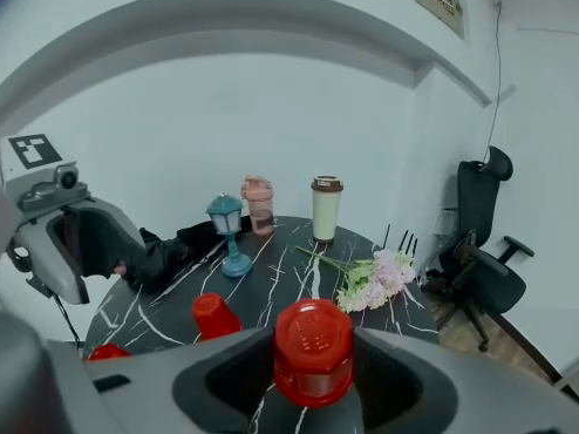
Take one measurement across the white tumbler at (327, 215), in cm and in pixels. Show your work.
Real span ~ 19.7 cm
Edges: (327, 176), (327, 243)
Span in pixels = 243 - 176 = 67 px
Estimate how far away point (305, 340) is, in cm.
10.3
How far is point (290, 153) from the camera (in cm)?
63.5
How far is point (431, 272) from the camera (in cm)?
128.6
